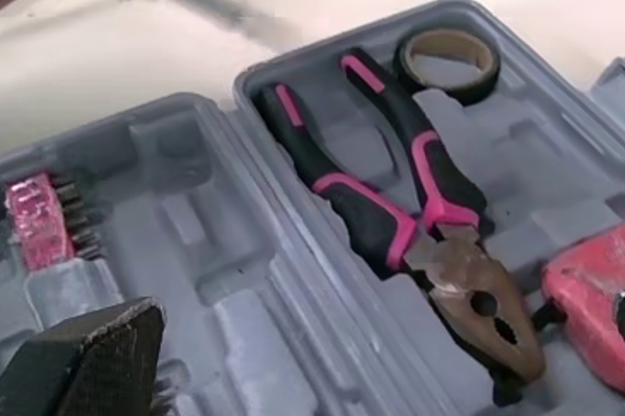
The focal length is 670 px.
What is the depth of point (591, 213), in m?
0.232
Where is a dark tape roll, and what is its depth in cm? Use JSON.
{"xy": [456, 45], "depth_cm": 28.8}
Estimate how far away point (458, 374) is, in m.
0.201
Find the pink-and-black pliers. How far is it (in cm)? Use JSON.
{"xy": [472, 288], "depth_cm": 21.4}
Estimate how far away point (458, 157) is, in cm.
25.0
